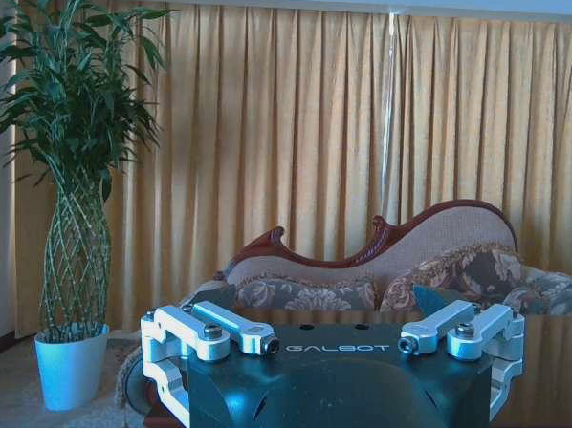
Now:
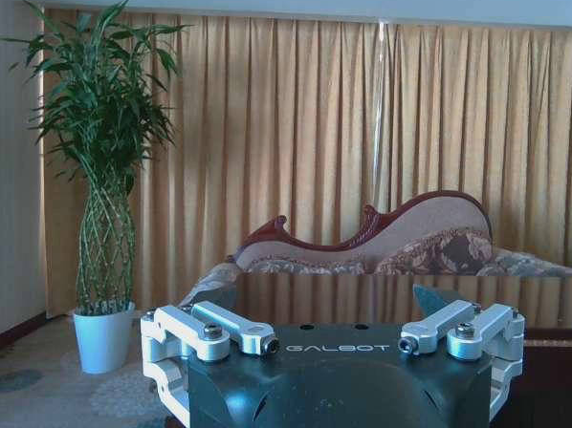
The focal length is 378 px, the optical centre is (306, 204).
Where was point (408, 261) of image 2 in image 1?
[425, 281]
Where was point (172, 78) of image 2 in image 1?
[159, 73]
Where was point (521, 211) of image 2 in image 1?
[546, 223]
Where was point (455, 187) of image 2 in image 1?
[473, 196]
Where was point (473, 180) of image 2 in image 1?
[492, 188]
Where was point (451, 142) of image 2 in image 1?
[467, 146]
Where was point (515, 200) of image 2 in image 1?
[538, 210]
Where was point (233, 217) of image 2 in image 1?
[226, 227]
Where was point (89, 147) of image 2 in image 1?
[57, 146]
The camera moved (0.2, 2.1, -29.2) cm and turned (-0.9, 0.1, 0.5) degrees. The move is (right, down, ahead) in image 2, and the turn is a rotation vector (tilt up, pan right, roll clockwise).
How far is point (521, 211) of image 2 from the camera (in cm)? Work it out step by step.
In image 1: (546, 223)
Lens distortion: small
With the camera's turn undone = (546, 223) rotated by (0.9, -0.1, -0.5) degrees = (545, 215)
Shift in x = 545 − 521 = 24 px
Pixels from centre = 545 − 306 = 239 px
Depth = (focal length × move right − pixels from centre × move ahead) / shift = (378 × 0.2 − 239 × (-29.2)) / 24 = (75.6 − (-6978.8)) / 24 = 7054.4 / 24 = 293.9 cm
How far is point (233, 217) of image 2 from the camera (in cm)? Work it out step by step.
In image 1: (226, 227)
Lens distortion: small
With the camera's turn undone = (226, 227) rotated by (0.9, -0.1, -0.5) degrees = (226, 222)
Shift in x = 226 − 233 = -7 px, too small to triangulate
Depth by eye ≈ 291.1 cm
